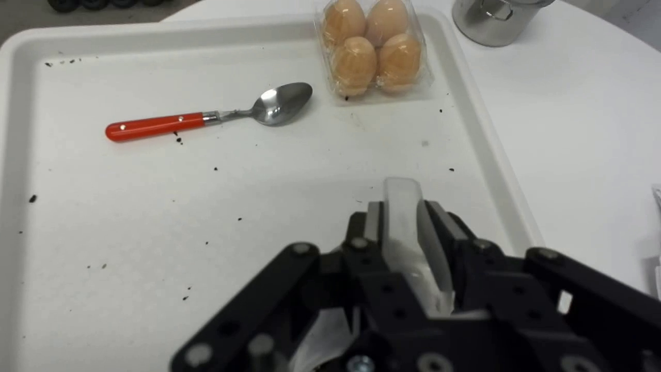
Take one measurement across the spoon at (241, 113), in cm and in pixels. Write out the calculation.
True size ≈ 18.2 cm
Edges: (117, 142), (310, 98)
Size in pixels = √((310 − 117)² + (142 − 98)²) = 198 px
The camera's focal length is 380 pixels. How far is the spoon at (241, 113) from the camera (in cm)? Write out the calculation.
Depth = focal length × true size ÷ size in pixels = 380 × 18.2 ÷ 198 = 34.9 cm
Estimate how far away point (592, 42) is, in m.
0.499
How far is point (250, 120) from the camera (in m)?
0.374
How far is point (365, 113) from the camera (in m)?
0.393
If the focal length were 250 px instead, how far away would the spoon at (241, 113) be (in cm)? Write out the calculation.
Depth = focal length × true size ÷ size in pixels = 250 × 18.2 ÷ 198 = 23.0 cm
